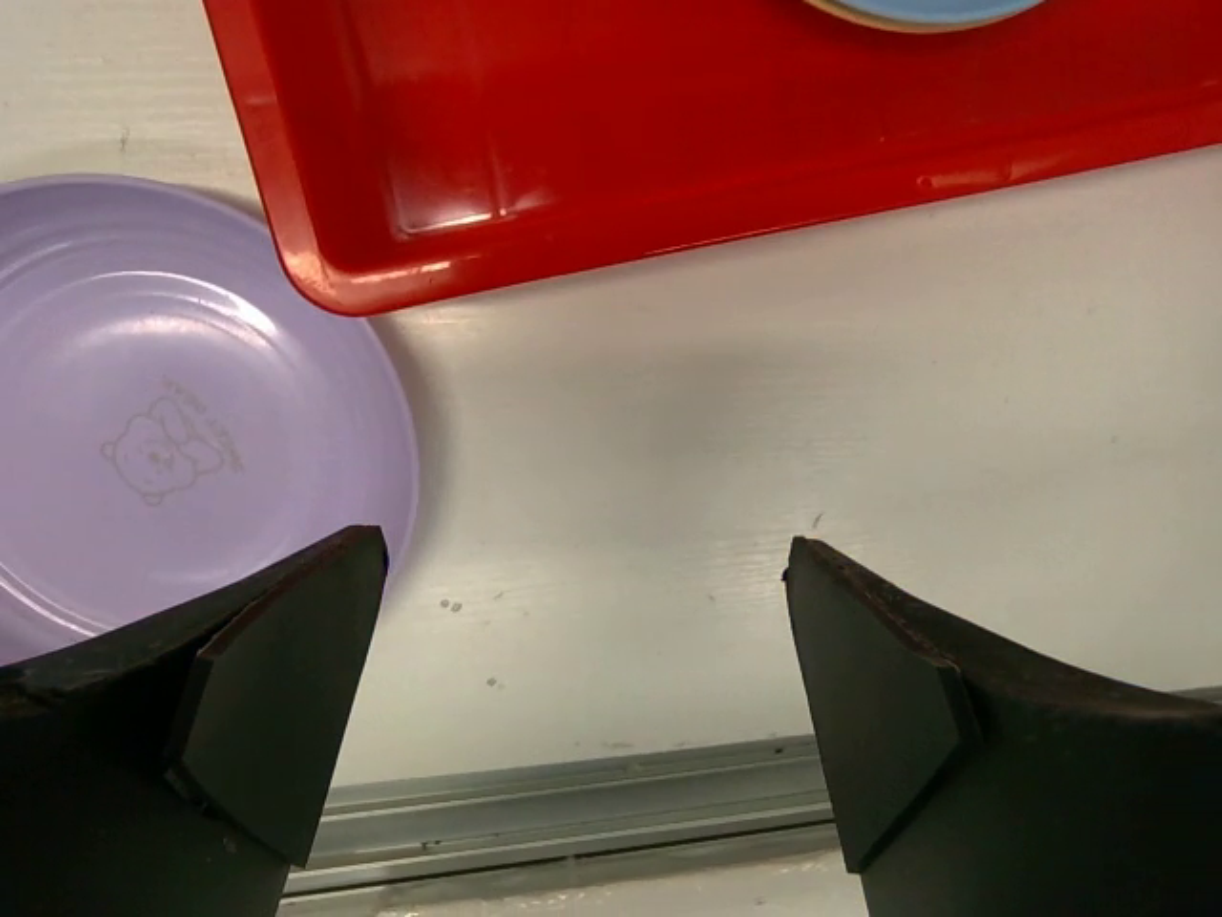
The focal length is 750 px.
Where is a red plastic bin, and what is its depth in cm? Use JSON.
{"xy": [447, 148], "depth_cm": 27.5}
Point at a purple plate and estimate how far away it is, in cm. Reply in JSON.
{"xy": [201, 421], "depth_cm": 28.6}
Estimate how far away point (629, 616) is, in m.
0.333
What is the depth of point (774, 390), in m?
0.316
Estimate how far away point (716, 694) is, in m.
0.348
